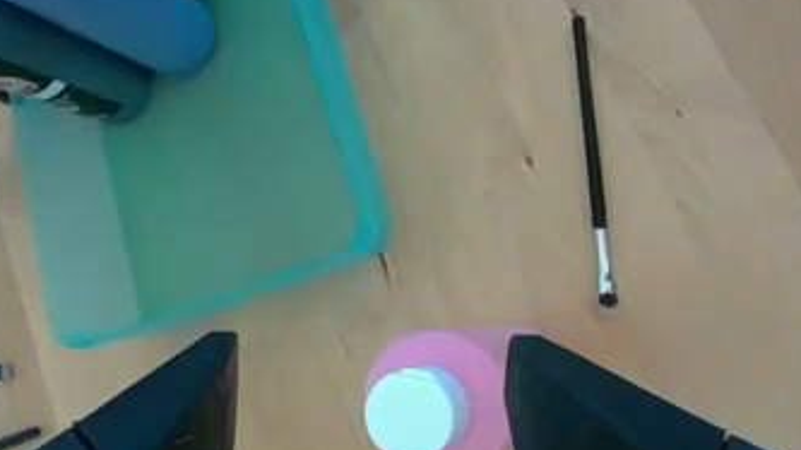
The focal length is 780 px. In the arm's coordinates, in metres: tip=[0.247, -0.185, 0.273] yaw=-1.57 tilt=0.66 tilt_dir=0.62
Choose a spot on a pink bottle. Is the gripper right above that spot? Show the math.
Pink bottle: at (431, 407)
Spot straight below the gripper: (569, 368)
Gap right in the image ≈ -0.024 m
Gap up in the image ≈ -0.011 m
Image right, in the arm's axes = (cos(yaw), sin(yaw)) = (cos(-1.57), sin(-1.57)) = (0.001, -1.000)
Image up, in the arm's axes = (-sin(yaw), cos(yaw)) = (1.000, 0.001)
Move = gap right × image right + gap up × image up = -0.024 × (0.001, -1.000) + (-0.011) × (1.000, 0.001) = (-0.011, 0.024) m
Target = tip + move = (0.247, -0.185) + (-0.011, 0.024) = (0.236, -0.161) m
Distance to move = √((-0.011)² + 0.024²) = 0.026 m
Lined up (within 0.02 m)? 0.026 ≥ 0.02, so no
